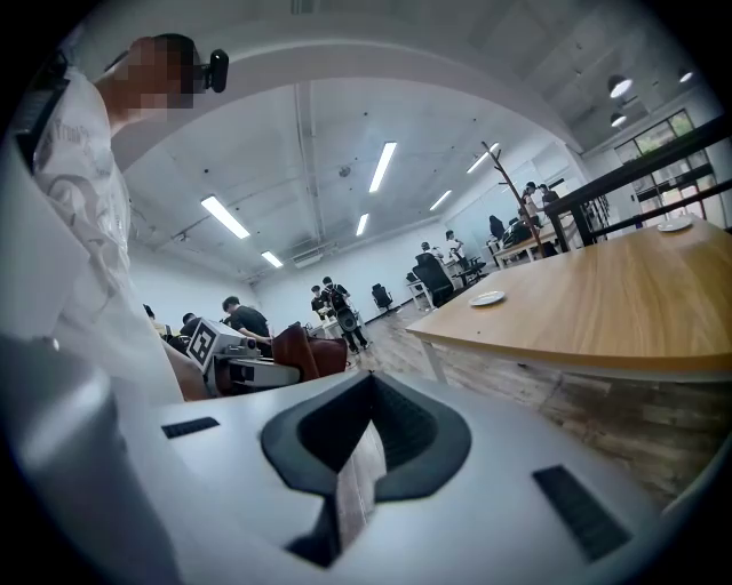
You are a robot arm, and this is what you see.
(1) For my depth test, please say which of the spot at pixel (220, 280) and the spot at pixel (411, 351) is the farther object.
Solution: The spot at pixel (220, 280)
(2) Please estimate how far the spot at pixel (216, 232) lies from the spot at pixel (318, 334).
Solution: 3.37 m
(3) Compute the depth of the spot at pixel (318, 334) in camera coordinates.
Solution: 4.43 m
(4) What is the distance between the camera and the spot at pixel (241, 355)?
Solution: 0.22 m
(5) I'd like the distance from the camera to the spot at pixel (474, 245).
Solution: 5.30 m
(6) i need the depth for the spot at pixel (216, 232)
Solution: 2.59 m
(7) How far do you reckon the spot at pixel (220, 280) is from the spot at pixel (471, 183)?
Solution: 7.97 m
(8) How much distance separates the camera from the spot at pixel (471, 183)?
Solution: 4.87 m
